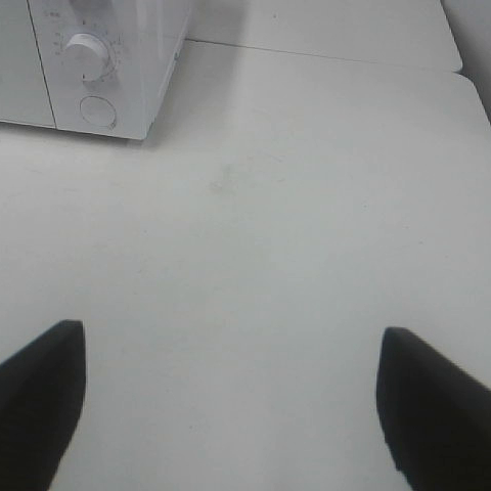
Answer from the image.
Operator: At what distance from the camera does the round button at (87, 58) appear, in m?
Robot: 0.439 m
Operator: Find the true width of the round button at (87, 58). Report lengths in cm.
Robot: 3.7 cm
